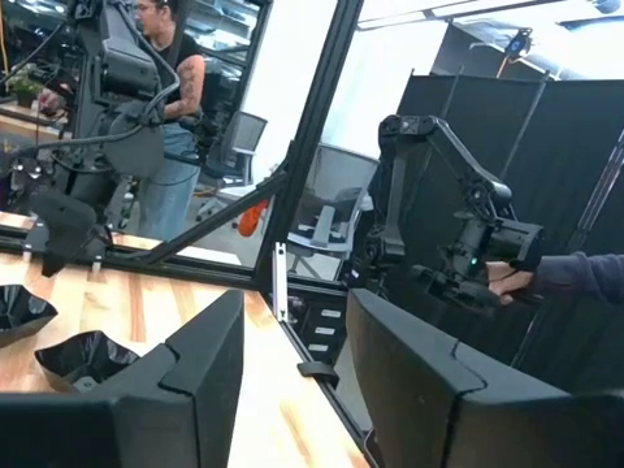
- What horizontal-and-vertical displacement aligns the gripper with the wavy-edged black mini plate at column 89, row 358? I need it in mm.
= left by 201, down by 228
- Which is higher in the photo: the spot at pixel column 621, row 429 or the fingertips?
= the fingertips
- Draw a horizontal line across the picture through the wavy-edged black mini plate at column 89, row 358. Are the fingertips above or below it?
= above
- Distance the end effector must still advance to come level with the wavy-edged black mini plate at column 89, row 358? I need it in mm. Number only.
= 294
